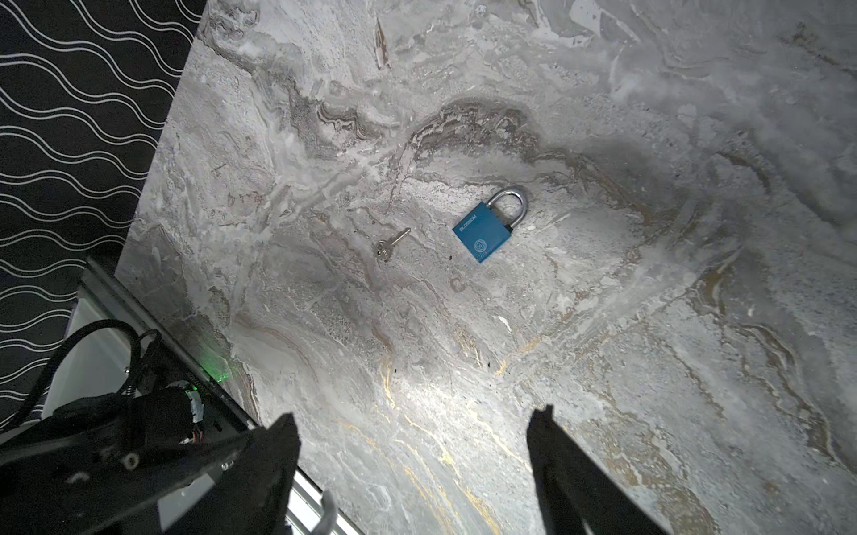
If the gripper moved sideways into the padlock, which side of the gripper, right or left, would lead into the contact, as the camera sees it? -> Right
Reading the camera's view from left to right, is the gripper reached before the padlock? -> Yes
